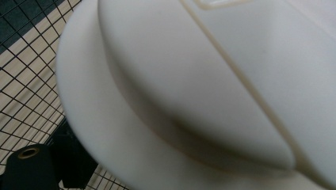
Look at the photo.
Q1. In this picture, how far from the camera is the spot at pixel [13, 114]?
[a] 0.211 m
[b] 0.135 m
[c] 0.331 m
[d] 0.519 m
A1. a

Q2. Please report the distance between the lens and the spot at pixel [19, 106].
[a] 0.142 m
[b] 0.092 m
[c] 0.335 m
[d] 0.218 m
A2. d

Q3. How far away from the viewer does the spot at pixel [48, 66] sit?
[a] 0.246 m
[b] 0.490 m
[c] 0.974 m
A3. a

